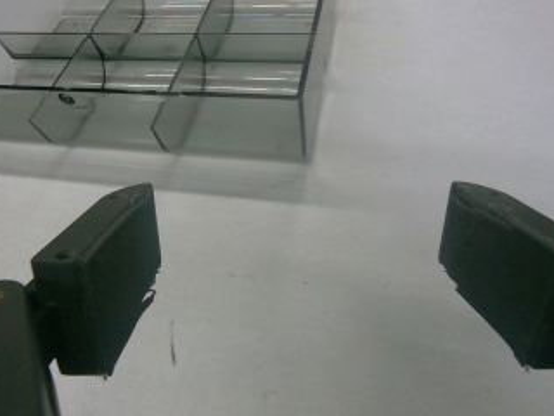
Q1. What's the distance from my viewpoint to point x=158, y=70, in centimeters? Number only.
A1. 20.1

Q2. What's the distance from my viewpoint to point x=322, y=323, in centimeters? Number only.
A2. 12.8

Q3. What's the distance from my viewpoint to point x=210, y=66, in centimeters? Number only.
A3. 19.3

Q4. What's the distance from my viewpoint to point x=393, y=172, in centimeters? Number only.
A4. 15.7

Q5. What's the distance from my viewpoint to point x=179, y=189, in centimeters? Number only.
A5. 16.4

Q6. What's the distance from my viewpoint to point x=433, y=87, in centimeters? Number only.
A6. 18.0

